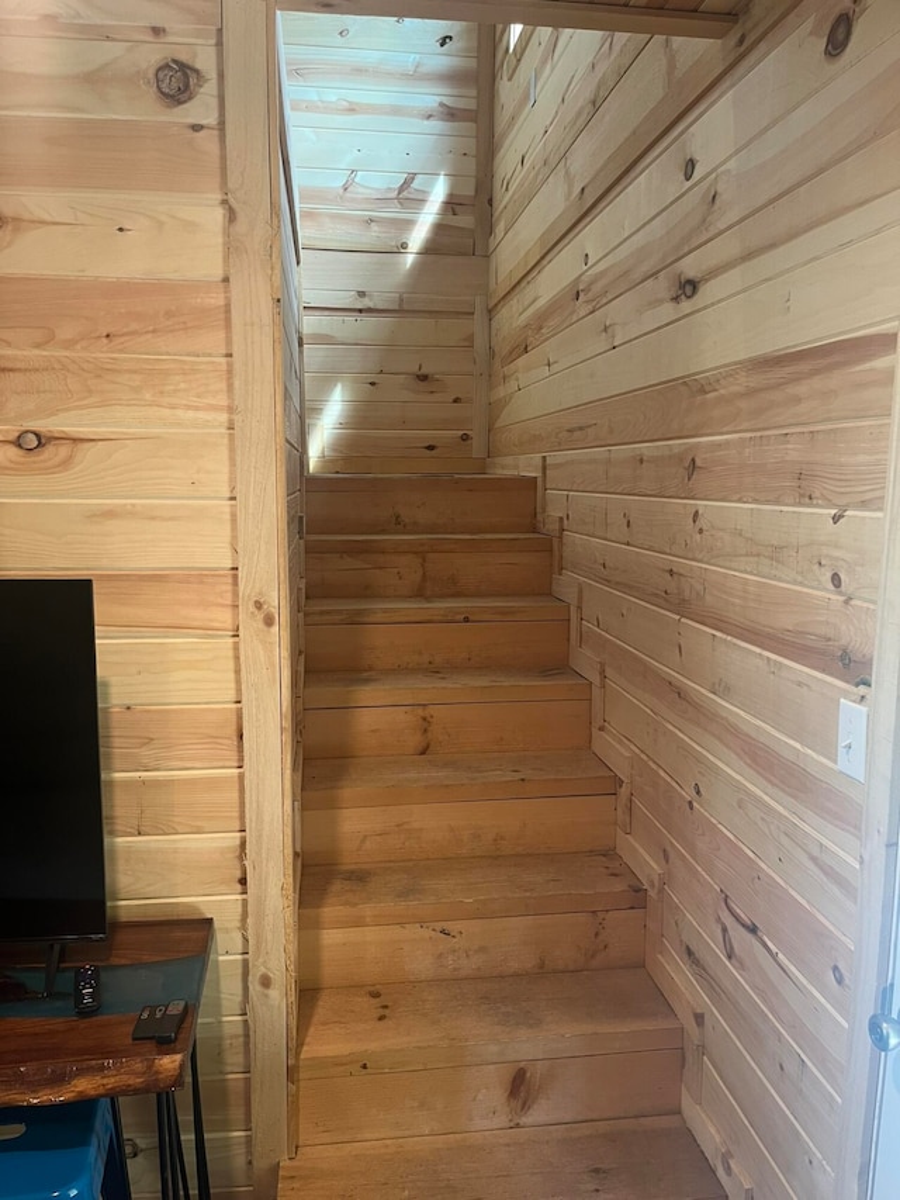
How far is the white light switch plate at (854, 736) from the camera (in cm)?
118.5
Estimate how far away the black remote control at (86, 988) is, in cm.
133.1
